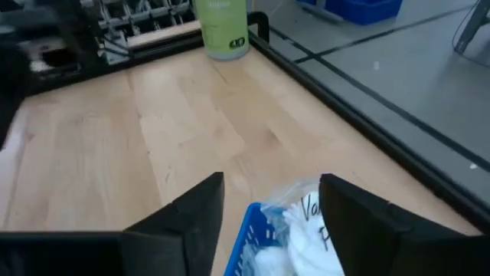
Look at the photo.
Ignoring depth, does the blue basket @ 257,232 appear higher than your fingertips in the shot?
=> no
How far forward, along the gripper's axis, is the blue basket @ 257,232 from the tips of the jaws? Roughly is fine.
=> 0.09m
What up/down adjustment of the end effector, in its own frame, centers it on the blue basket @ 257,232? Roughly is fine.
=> down by 0.11m
